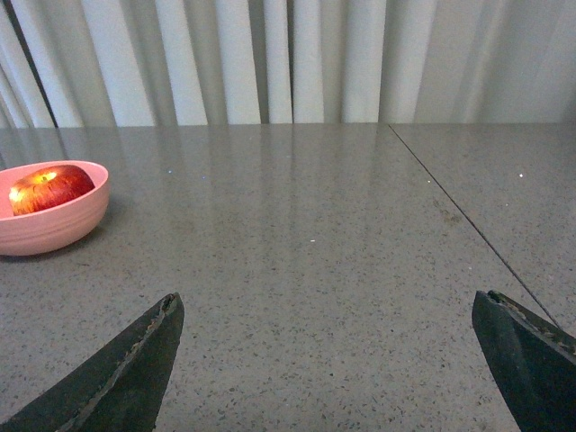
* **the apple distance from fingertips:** 0.329 m
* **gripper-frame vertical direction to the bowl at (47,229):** Down
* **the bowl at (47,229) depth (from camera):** 0.300 m
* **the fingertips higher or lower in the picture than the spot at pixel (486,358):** Higher
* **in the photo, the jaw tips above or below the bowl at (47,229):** Below
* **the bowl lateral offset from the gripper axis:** Left: 0.213 m
